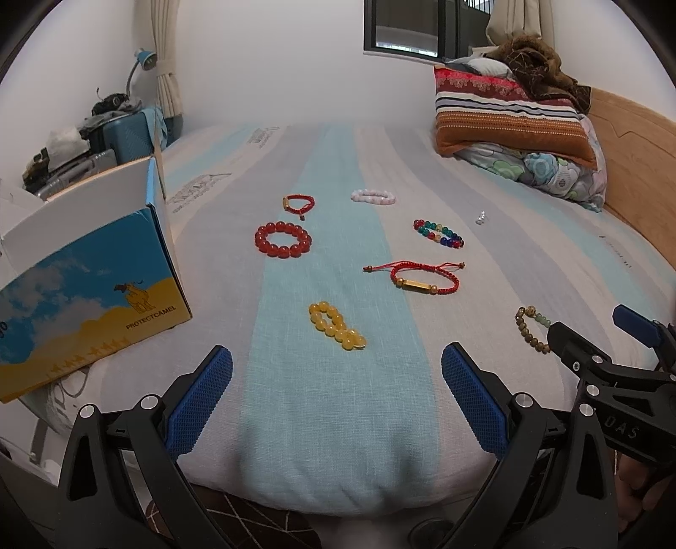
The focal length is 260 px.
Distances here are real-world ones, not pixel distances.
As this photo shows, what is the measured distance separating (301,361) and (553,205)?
849mm

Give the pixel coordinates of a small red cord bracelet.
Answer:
[298, 203]

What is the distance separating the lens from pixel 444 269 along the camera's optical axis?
290mm

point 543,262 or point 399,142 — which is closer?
point 543,262

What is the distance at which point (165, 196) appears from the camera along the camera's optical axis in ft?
1.567

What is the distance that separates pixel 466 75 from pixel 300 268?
1.112 meters

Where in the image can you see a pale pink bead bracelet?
[373, 197]

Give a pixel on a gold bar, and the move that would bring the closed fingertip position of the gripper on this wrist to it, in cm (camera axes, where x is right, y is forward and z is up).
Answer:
(418,285), offset (8.4, 12.8, 2.7)

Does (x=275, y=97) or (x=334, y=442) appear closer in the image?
(x=334, y=442)

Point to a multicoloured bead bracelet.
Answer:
[438, 232]

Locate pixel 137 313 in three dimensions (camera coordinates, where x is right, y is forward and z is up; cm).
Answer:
(-17.4, 17.7, -3.1)

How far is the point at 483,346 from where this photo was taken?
206 mm

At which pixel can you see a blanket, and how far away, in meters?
(511, 123), 0.648 meters

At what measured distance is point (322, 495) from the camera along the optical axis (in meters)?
0.121

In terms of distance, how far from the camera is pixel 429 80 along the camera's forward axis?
97.7 cm

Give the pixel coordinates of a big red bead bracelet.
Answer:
[282, 240]

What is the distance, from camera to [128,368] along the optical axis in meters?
0.168

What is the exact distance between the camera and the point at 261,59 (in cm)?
90.1

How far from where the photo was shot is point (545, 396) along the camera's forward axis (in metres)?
0.158

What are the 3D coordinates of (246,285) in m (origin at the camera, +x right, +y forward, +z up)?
(-0.093, 0.258, -0.008)

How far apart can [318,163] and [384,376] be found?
2.015 ft

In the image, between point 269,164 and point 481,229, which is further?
point 269,164

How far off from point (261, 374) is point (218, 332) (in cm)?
5.9
